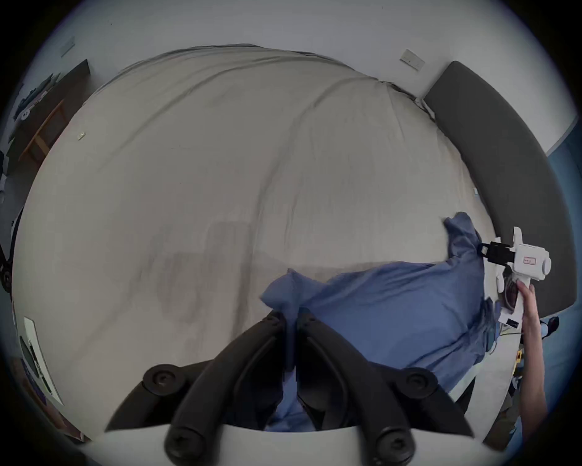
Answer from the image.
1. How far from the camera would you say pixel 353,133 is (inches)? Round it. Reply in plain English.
From the lens, pixel 353,133 is about 14 in away.
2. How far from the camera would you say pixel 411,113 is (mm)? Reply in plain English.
The distance from the camera to pixel 411,113 is 588 mm.
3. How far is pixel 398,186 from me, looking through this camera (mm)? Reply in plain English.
The camera is separated from pixel 398,186 by 330 mm.
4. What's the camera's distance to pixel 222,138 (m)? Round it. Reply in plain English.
Pixel 222,138 appears at a camera distance of 0.27 m.
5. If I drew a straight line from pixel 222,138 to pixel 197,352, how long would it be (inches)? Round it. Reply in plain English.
The distance of pixel 222,138 from pixel 197,352 is about 13 in.
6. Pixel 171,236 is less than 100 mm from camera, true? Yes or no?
no
